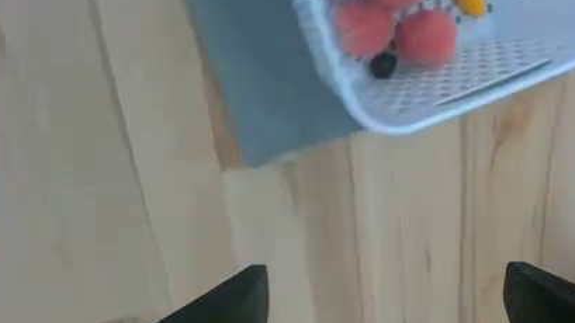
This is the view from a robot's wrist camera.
Would taping a card over the left half of the image leave the pink toy fruit at (425, 35) mostly uncovered?
=> yes
Gust hitting the pink toy fruit at (425, 35) on its outward-facing side: would it move right or left in the photo?
=> left
